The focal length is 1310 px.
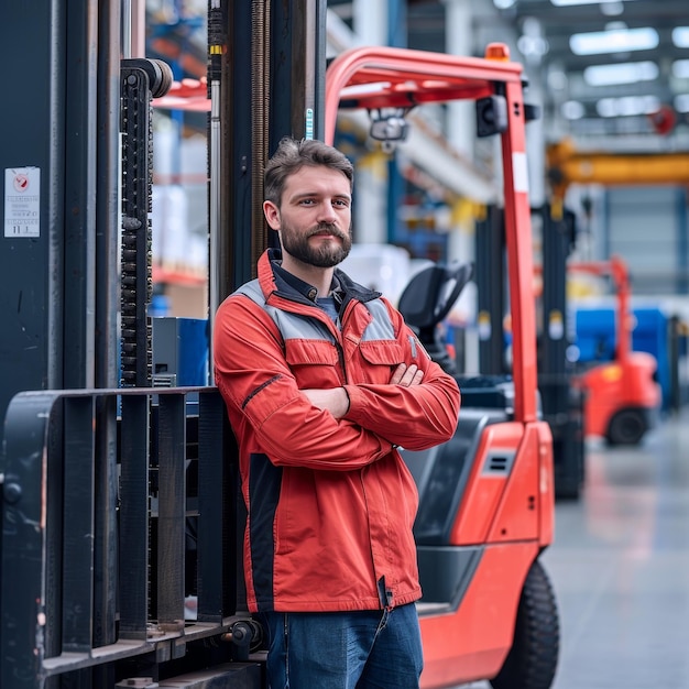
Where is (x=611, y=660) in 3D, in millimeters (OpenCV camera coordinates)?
(1236, 1465, 6062)

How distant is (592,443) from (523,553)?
17.0 m

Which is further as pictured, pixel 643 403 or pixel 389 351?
pixel 643 403

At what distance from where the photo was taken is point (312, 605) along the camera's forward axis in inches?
106

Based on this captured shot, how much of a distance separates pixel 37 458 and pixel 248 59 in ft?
4.71

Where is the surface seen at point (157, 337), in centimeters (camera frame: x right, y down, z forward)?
(-49, -2, 343)

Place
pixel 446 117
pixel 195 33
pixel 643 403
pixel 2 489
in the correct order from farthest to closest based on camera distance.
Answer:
pixel 446 117 > pixel 643 403 > pixel 195 33 > pixel 2 489

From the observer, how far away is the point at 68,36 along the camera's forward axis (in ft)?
9.03

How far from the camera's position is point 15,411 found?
7.69 feet

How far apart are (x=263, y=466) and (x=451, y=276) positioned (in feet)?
7.19

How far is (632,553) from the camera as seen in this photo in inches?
376

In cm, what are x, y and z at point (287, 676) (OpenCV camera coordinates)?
(-12, 70, 277)

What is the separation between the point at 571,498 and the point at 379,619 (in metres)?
10.3

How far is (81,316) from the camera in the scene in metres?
2.75

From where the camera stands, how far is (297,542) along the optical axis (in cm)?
270

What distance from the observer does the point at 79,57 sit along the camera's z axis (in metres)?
2.74

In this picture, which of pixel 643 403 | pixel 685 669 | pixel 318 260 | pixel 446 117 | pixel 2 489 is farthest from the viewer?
pixel 446 117

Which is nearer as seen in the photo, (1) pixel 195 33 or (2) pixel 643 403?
(1) pixel 195 33

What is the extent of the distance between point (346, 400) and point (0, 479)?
0.72 metres

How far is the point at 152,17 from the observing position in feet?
39.2

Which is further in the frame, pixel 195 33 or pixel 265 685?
pixel 195 33

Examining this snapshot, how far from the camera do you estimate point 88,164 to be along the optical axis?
2.75 metres

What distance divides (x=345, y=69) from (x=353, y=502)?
71.9 inches
